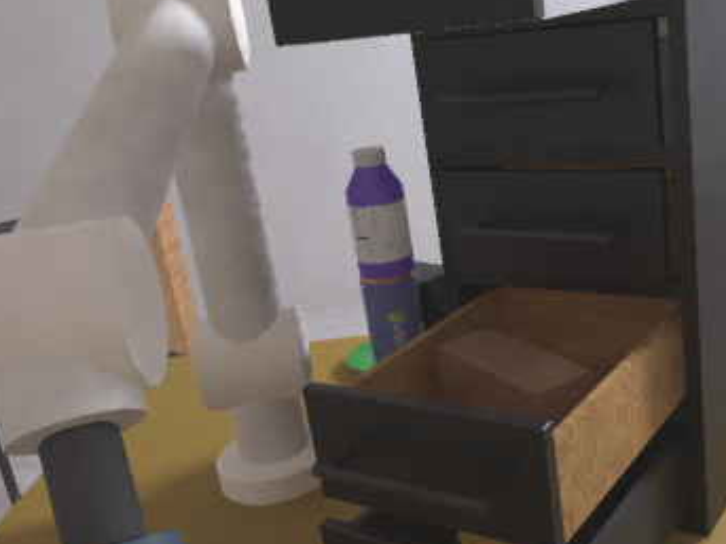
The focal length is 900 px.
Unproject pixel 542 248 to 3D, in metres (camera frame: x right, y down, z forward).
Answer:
(0.155, -0.020, 0.769)

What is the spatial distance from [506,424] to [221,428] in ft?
2.184

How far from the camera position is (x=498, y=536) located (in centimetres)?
60.8

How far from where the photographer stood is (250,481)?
0.957 m

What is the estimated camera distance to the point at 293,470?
958mm

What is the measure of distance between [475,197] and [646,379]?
0.221m

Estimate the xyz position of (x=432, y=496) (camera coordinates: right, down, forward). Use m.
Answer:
(0.045, 0.147, 0.585)

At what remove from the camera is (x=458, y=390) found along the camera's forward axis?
757 millimetres

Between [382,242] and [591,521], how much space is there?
31.8cm

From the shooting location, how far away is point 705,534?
2.527ft

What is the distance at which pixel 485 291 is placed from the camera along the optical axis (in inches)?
35.20

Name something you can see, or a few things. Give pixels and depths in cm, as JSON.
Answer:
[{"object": "bottle", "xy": [377, 216], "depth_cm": 82.3}]

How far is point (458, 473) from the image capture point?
612 mm

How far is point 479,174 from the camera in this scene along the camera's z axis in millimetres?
785
